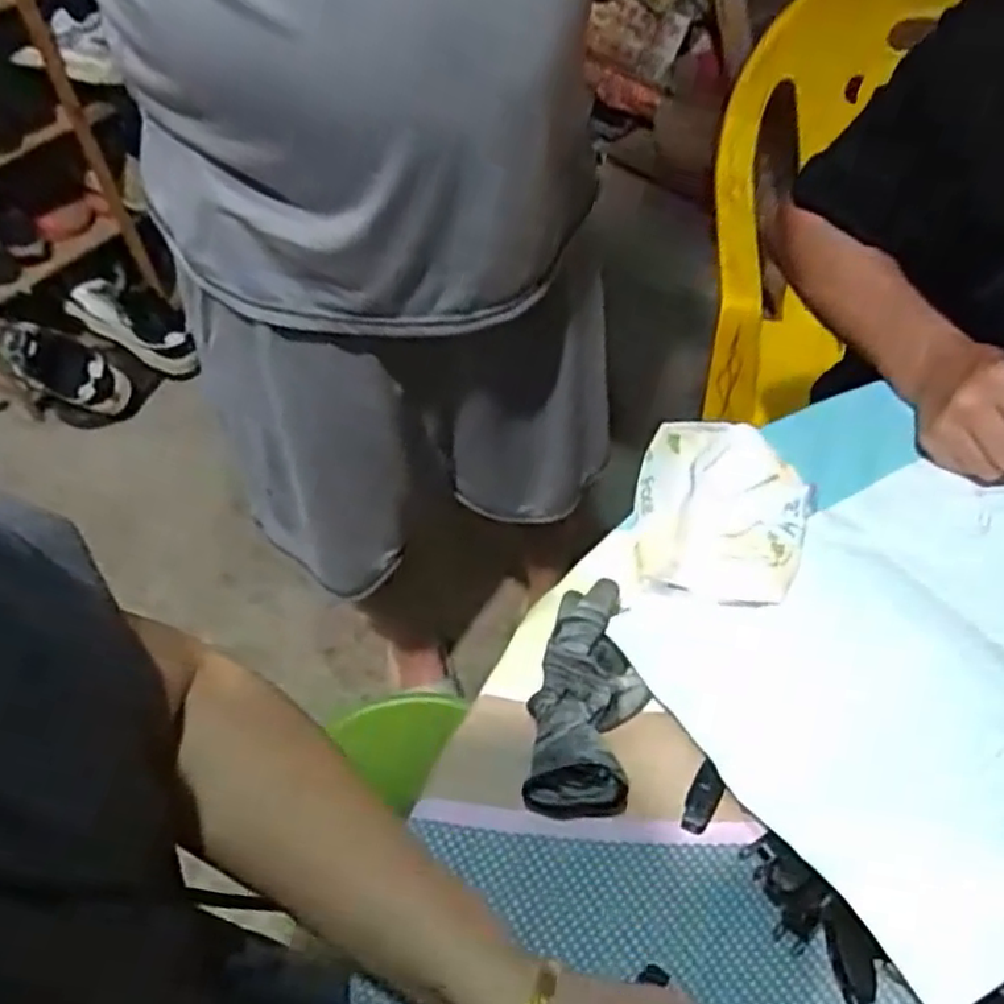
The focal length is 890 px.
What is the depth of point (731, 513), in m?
0.59
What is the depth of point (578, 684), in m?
0.51
